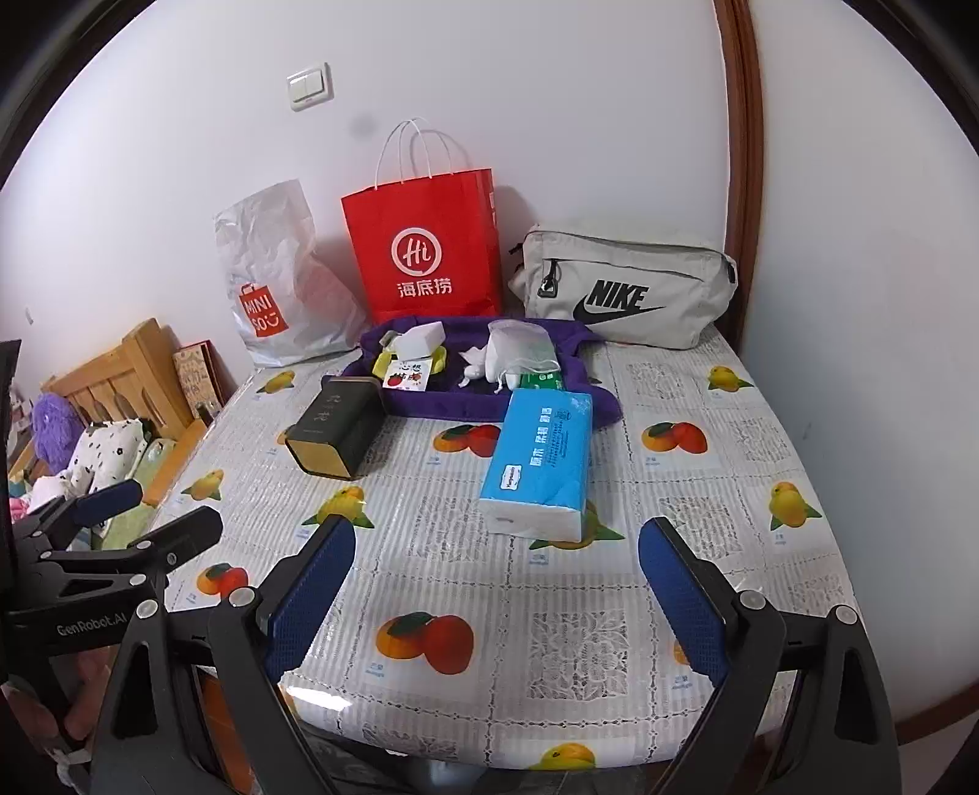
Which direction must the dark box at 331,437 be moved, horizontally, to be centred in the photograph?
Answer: right
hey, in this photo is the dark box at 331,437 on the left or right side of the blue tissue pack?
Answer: left
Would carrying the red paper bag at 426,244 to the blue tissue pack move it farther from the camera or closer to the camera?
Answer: closer
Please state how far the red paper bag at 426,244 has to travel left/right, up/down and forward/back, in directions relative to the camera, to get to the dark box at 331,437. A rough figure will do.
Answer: left: 3 in, down: 12 in and back: 6 in
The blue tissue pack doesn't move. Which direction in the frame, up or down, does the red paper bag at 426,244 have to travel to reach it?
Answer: down
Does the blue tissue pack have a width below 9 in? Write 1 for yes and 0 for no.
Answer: 1
